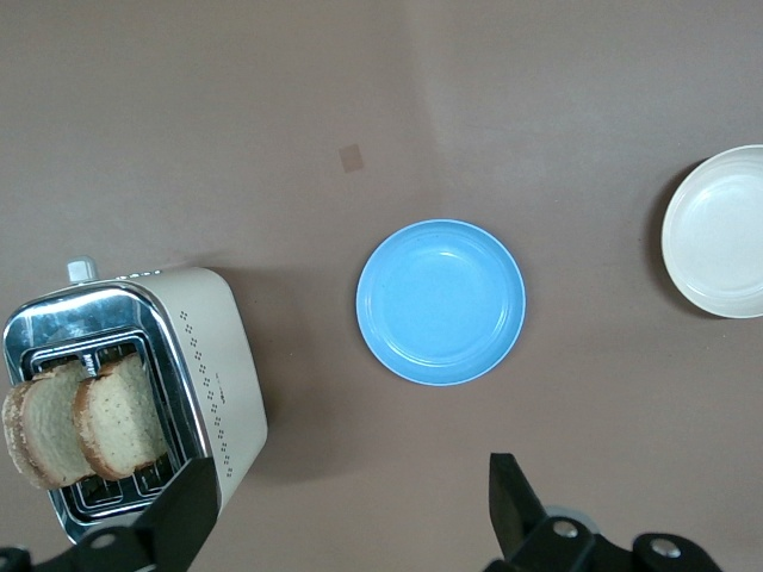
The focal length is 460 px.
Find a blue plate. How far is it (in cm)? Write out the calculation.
Position in the image: (441, 288)
Edges: (357, 302), (525, 302)
Apparent size = 525 - 357 = 168 px
Real size ~ 19.9 cm
Depth = focal length * real size / apparent size = 460 * 19.9 / 168 = 54.5 cm
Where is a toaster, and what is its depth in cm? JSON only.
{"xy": [175, 318], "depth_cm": 41.1}
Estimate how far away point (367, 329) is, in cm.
55.3
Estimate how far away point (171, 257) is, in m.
0.566
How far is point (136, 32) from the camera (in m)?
0.534
